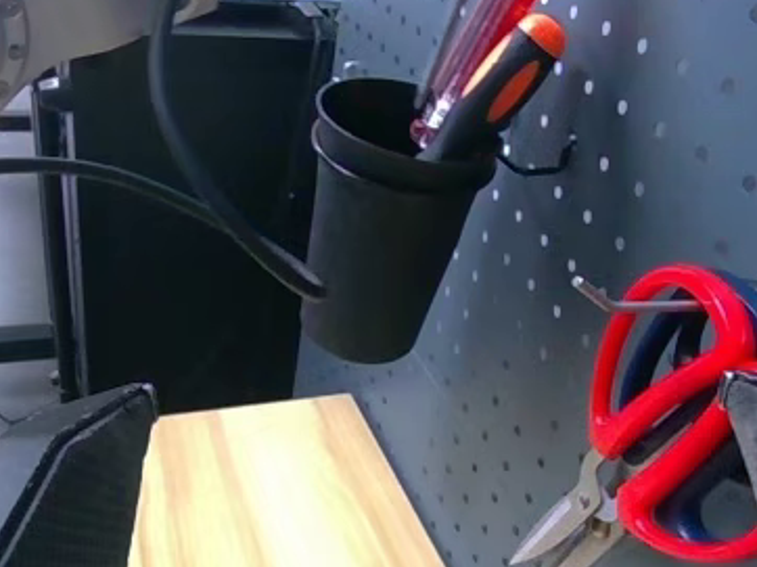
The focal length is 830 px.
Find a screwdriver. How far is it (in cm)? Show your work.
Pixel: (517, 65)
Opposite edges: (446, 160), (552, 19)
Apparent size = √((552 − 446)² + (160 − 19)²) = 176 px
True size ≈ 6.4 cm
Depth = focal length × true size ÷ apparent size = 830 × 6.4 ÷ 176 = 30.2 cm
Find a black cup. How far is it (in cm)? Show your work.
Pixel: (387, 222)
Opposite edges: (315, 217), (463, 227)
Apparent size = √((463 − 315)² + (227 − 217)²) = 148 px
True size ≈ 6.2 cm
Depth = focal length × true size ÷ apparent size = 830 × 6.2 ÷ 148 = 34.8 cm
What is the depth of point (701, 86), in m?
0.270
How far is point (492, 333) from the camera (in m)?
0.411
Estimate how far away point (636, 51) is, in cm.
29.7
